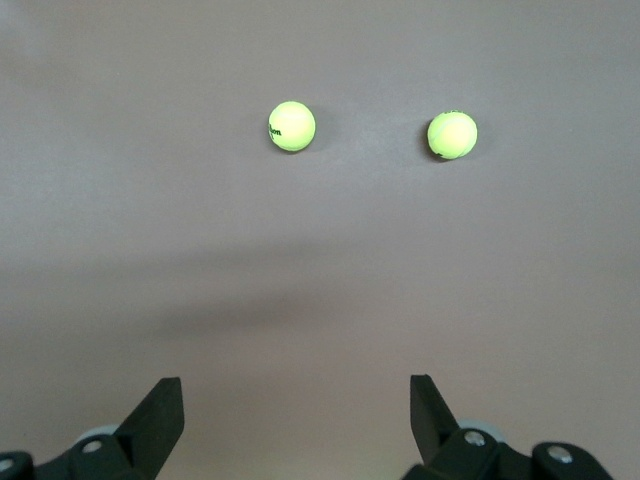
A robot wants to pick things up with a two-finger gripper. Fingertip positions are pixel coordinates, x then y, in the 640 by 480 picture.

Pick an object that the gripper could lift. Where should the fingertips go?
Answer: [[266, 142], [318, 113]]

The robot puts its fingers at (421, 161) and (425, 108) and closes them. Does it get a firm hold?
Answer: No

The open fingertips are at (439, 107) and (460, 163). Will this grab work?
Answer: Yes

